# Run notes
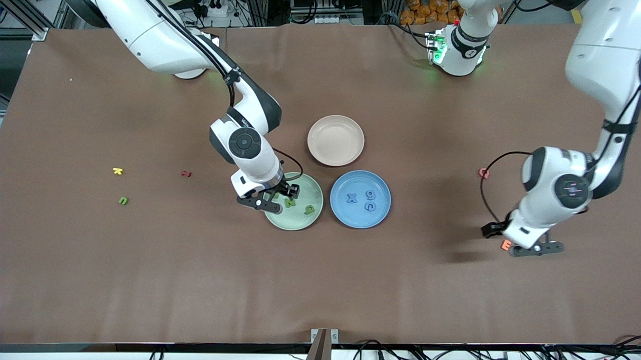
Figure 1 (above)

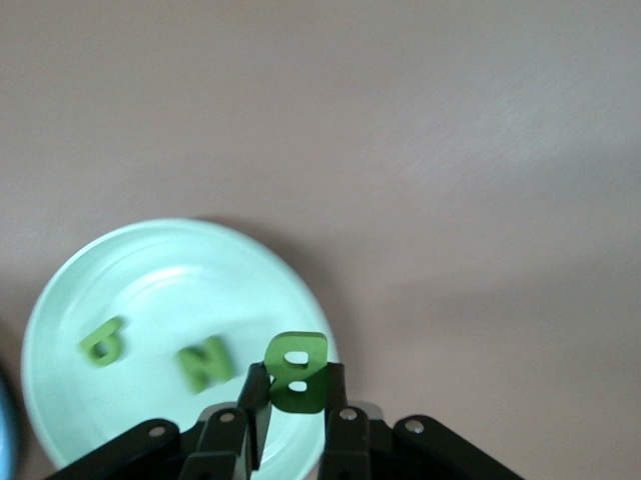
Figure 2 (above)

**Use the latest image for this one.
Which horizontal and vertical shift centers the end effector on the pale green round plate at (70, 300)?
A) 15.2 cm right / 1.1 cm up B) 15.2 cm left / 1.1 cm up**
B

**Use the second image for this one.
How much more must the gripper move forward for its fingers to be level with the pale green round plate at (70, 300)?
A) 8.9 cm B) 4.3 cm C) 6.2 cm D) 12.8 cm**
A

